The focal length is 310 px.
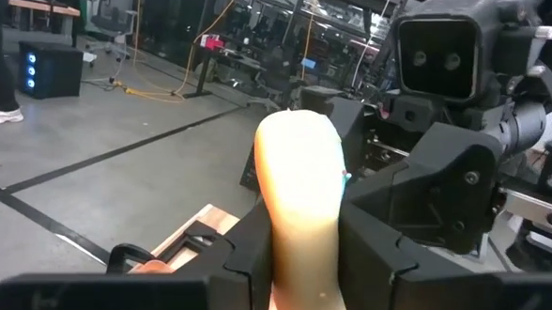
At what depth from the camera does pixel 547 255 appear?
13.8cm

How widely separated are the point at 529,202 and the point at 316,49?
4.801m

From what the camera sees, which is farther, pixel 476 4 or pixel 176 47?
pixel 176 47

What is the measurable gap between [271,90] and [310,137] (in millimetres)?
5271

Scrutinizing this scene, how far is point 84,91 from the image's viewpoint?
3699 millimetres

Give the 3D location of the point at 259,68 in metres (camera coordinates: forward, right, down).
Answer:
(4.841, -0.261, -1.379)

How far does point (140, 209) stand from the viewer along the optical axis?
213.6cm

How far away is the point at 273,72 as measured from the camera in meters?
4.816

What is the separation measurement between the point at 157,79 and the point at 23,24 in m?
1.972

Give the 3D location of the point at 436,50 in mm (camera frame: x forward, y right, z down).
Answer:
(155, 82, -54)

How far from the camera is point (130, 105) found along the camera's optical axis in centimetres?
377.6

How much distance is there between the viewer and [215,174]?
2954mm

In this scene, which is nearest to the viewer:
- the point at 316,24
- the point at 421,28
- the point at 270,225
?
the point at 270,225

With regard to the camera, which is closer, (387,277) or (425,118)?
(387,277)

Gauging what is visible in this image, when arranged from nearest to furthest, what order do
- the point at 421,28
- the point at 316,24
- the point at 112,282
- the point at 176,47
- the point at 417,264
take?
the point at 112,282 < the point at 417,264 < the point at 421,28 < the point at 316,24 < the point at 176,47

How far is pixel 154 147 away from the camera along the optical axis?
3.041 meters

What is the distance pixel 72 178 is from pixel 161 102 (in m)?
2.240

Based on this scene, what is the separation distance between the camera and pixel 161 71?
18.133 ft

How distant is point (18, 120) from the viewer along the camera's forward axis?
264.5cm

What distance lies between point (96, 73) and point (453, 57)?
510.7cm

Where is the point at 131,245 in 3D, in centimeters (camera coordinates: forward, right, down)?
(59.8, -28.5, 17.9)

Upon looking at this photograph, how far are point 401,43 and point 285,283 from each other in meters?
0.141

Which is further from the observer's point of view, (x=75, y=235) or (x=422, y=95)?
(x=75, y=235)
